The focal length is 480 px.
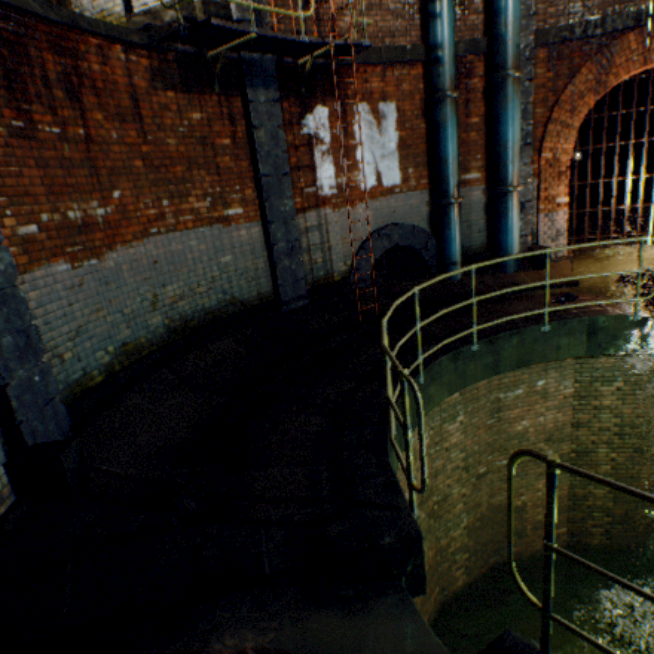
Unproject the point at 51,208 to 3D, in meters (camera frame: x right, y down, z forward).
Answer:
(-3.01, -1.27, 5.24)

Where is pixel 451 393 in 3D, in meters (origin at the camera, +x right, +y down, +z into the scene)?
(1.92, 1.04, 7.31)

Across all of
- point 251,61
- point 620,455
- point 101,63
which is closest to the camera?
point 101,63

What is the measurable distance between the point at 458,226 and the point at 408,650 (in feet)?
28.7

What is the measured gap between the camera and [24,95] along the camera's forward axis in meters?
5.04

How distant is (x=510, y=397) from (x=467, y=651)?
5541mm

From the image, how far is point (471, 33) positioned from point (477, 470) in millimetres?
8563

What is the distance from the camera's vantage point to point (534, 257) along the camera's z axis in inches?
414

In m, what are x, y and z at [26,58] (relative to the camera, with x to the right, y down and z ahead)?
(-3.13, -2.77, 5.09)

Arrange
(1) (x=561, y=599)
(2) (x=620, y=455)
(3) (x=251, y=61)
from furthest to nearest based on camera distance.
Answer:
(1) (x=561, y=599) → (2) (x=620, y=455) → (3) (x=251, y=61)

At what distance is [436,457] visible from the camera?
310 inches

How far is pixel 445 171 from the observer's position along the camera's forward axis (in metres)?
9.98

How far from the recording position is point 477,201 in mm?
10765

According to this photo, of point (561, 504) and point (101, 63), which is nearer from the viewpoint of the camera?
point (101, 63)

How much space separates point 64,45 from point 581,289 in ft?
30.9

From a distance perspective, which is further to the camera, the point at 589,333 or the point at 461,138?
the point at 461,138

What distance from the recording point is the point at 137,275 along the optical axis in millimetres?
6522

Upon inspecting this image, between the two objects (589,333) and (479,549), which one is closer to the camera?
(589,333)

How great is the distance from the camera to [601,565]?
9.64m

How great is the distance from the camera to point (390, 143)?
10.0 meters

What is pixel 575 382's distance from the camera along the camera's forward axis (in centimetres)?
864

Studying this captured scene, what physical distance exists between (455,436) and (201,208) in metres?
5.62

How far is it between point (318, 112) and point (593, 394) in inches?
287
